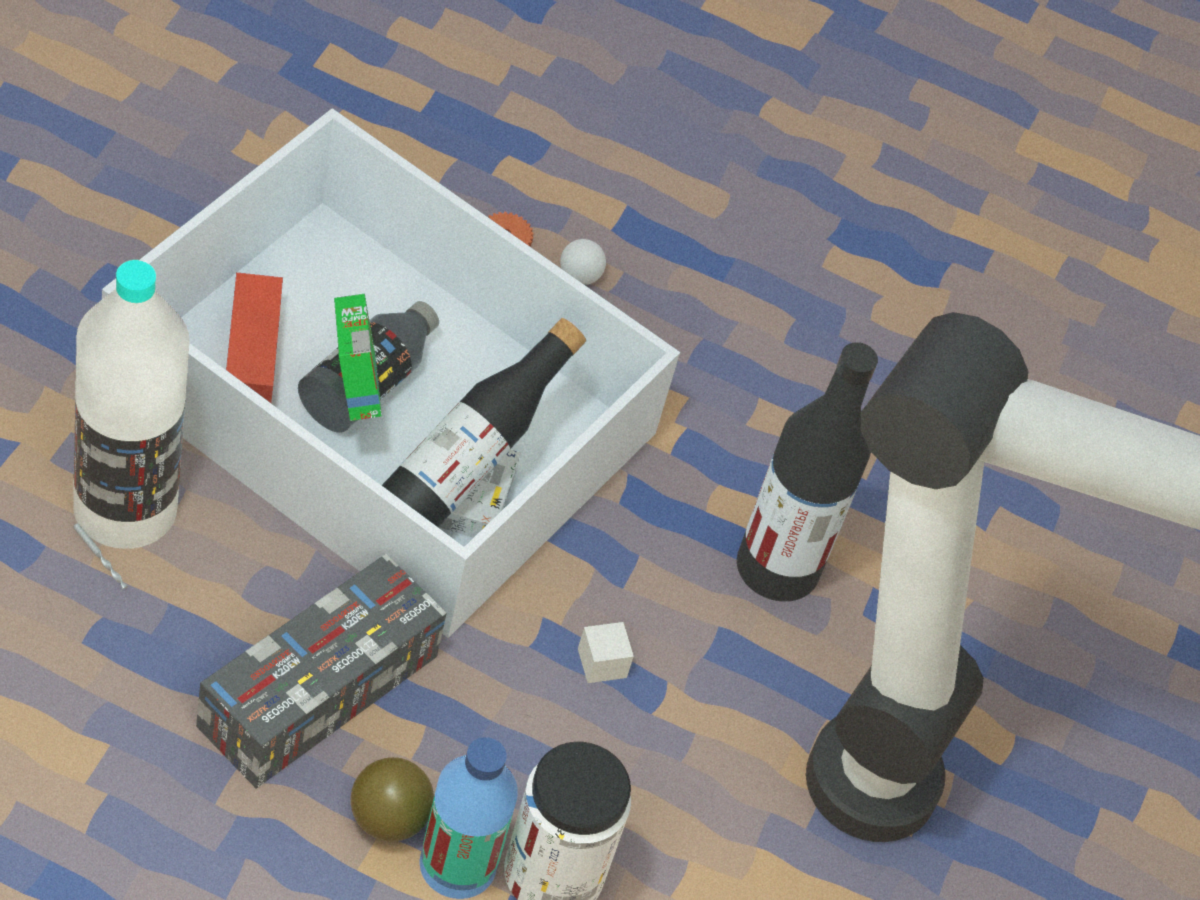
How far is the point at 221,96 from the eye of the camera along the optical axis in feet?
8.694

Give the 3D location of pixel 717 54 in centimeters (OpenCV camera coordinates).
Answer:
(12.0, -40.2, 279.5)

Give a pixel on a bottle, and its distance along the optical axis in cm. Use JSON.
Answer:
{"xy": [809, 485], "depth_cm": 227.2}

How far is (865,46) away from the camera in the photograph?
9.310 feet

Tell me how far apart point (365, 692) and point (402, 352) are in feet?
1.116

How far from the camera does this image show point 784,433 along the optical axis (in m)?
2.276

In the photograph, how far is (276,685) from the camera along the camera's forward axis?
2.192m

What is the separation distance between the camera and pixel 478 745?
206.8 centimetres

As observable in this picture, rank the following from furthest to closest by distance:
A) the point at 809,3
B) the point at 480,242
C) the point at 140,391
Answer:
1. the point at 809,3
2. the point at 480,242
3. the point at 140,391

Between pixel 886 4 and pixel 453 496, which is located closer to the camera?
pixel 453 496

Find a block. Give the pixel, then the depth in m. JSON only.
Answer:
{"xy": [255, 331], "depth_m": 2.422}

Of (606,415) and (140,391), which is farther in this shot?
(606,415)

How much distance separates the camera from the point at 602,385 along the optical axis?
97.85 inches

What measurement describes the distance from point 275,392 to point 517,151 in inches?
15.28

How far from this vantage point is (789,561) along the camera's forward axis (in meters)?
2.358

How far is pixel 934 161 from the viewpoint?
2756 millimetres

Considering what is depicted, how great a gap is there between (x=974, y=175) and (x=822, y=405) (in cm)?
60.1

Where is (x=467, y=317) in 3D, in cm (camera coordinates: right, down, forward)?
(-12.2, -12.2, 253.5)

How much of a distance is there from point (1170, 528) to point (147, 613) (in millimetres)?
935
